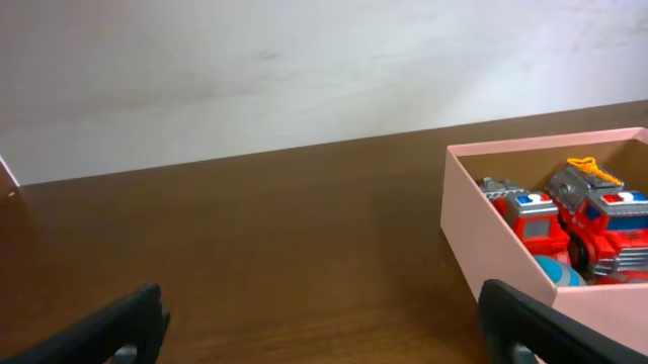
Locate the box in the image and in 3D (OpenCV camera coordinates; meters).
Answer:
(496,253), at (0.129, 0.053, 0.246)

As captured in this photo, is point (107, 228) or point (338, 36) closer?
point (107, 228)

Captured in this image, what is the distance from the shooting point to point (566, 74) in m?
0.59

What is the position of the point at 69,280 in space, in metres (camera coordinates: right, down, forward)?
(-0.293, 0.112, 0.373)

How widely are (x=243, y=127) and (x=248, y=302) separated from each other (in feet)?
1.18

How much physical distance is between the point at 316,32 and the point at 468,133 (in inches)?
12.44

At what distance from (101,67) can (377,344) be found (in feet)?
1.91

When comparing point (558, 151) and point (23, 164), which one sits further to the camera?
point (23, 164)

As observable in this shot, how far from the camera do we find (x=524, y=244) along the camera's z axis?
0.29 metres

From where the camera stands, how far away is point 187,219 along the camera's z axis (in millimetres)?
453

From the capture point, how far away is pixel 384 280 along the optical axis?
32.1 cm

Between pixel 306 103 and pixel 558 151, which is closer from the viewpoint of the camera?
pixel 558 151

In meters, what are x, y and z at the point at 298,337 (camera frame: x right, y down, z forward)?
(-0.023, 0.131, 0.278)

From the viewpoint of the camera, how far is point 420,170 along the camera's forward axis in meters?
0.49

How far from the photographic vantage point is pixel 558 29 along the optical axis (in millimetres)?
556

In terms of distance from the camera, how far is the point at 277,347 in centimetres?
27.1

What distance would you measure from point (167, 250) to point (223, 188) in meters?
0.14

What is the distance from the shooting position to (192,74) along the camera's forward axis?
546mm
